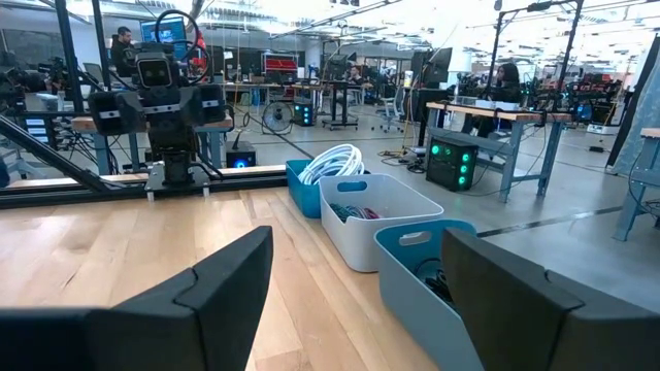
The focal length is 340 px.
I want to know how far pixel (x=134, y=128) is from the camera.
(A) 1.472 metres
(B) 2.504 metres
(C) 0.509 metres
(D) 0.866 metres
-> C
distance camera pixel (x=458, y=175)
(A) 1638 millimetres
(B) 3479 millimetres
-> B
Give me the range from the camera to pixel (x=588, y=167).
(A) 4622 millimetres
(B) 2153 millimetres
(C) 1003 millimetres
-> A
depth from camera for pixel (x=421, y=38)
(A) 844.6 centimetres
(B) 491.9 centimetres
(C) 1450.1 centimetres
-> B
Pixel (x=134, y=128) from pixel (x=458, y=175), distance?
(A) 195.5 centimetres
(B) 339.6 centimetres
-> B
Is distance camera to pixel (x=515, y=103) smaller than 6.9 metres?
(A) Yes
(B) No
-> A
